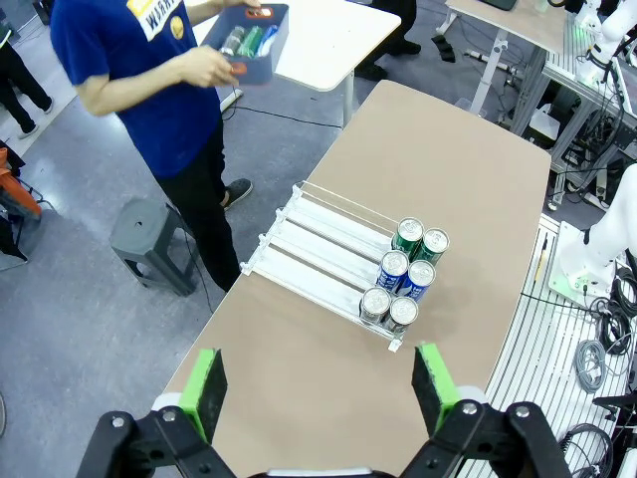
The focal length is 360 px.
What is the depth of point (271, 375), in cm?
69.6
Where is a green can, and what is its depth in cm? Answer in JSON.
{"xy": [408, 238], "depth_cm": 66.5}
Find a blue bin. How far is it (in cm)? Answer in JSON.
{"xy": [242, 15], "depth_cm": 90.6}
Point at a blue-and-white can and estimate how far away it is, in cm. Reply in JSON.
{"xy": [421, 274], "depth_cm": 63.3}
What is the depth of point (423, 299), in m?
0.758
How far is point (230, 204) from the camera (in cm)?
190.8
